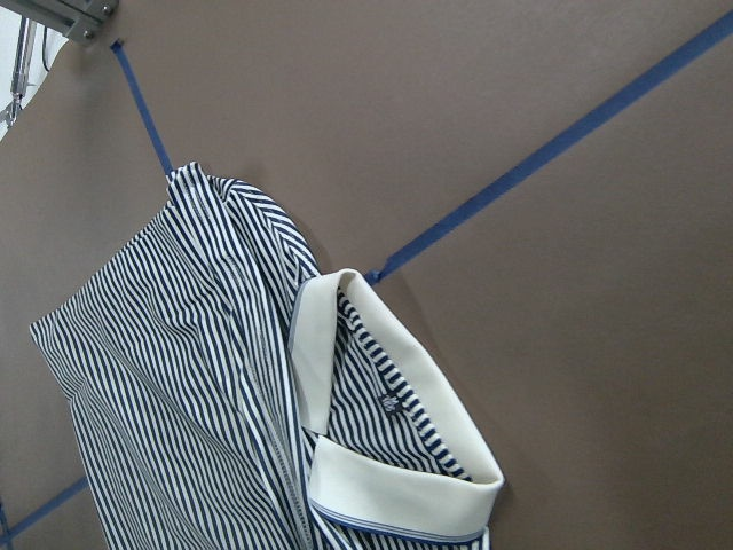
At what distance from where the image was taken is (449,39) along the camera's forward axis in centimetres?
33.8

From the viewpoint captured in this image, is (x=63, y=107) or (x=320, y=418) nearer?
(x=320, y=418)

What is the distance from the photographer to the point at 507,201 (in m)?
0.312

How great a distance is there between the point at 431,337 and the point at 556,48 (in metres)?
0.185

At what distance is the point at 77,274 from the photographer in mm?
518

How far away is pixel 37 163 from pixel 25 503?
0.352 m

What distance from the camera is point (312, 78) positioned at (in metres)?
0.391

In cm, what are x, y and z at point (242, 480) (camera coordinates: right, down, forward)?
(-9.4, 15.5, 39.6)

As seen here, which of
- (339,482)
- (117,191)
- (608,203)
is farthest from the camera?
(117,191)

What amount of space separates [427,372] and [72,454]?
0.379m

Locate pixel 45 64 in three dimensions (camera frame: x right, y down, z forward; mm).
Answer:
(-470, -304, 768)

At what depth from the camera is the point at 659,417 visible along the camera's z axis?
0.266m

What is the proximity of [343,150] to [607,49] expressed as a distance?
17.4cm

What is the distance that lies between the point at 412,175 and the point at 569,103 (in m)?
0.101

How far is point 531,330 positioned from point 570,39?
0.167 metres

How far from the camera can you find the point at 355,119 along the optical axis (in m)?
0.370

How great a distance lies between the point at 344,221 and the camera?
0.370 m

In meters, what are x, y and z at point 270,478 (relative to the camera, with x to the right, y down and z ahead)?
(-0.069, 0.145, 0.374)

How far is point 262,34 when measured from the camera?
0.419 metres

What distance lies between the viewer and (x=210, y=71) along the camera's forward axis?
0.445 meters

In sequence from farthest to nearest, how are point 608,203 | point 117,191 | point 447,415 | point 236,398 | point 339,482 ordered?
point 117,191 → point 236,398 → point 339,482 → point 447,415 → point 608,203

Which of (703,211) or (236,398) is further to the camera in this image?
(236,398)

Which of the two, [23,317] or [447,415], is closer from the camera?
[447,415]
